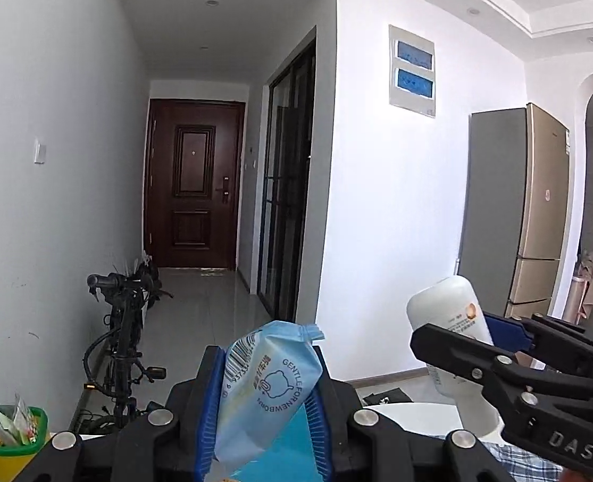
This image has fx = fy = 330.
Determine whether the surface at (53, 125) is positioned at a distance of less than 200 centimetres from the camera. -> yep
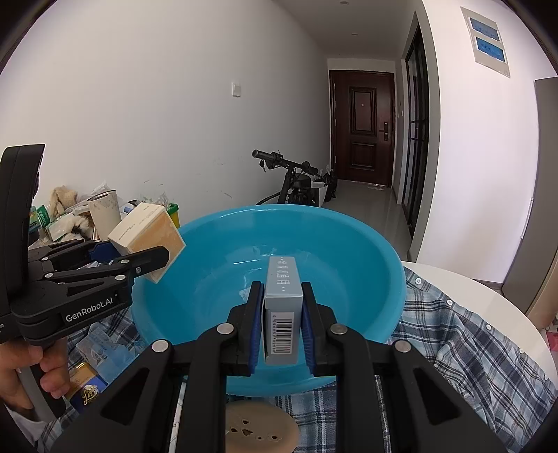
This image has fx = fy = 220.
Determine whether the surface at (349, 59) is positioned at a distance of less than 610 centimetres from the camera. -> yep
